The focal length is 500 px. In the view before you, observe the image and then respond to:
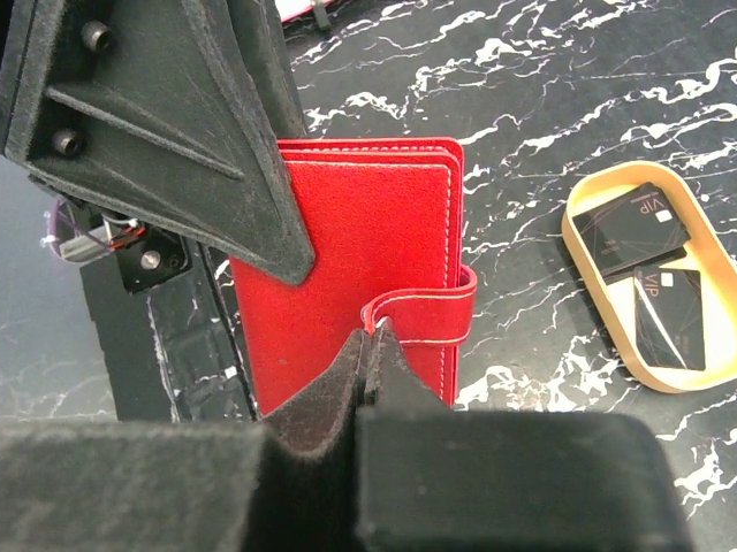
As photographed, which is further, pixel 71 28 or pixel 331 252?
pixel 331 252

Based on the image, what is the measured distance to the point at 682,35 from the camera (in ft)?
1.61

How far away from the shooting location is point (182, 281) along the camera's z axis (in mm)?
504

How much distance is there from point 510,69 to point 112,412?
515mm

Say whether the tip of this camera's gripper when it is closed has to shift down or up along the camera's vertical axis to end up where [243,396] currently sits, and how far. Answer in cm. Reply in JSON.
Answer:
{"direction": "down", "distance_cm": 8.9}

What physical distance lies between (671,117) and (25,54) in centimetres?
51.6

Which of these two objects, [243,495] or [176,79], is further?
[176,79]

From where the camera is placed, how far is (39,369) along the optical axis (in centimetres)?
50.0

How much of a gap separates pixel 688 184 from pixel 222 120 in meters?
0.45

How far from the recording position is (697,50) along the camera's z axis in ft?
1.58

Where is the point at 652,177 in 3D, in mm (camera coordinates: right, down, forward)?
(246, -85, 417)

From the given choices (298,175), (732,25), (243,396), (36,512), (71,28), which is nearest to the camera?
(36,512)

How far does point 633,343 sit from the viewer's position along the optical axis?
36.4 centimetres

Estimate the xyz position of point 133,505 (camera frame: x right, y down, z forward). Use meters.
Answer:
(-0.014, 0.014, 0.030)

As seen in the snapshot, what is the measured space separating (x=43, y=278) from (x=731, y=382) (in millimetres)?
652

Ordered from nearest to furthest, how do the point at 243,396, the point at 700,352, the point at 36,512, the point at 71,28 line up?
the point at 36,512, the point at 71,28, the point at 700,352, the point at 243,396

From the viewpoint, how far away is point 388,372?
0.11 meters

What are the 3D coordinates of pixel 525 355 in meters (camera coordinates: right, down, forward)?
(0.134, 0.068, 0.416)

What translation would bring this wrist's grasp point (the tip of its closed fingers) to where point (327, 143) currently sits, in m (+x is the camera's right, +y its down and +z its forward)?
(-0.013, -0.059, 0.001)

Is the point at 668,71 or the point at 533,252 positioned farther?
the point at 668,71

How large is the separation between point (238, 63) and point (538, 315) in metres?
0.36

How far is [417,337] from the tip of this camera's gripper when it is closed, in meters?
0.02

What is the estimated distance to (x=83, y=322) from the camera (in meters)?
0.51

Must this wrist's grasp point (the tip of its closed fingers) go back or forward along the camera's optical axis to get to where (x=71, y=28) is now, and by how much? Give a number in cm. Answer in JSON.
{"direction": "back", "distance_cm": 3.2}

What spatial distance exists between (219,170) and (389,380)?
3.12 inches

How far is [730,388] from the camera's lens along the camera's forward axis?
0.38 metres

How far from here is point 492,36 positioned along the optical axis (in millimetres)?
532
